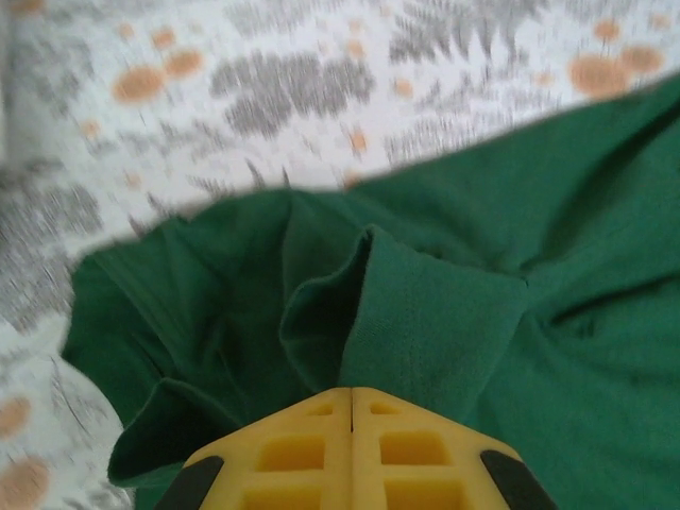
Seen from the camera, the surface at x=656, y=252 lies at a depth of 0.249 m.
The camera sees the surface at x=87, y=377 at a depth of 0.235 m.
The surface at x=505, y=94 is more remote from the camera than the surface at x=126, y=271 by 0.084 m.
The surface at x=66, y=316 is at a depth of 0.255 m.
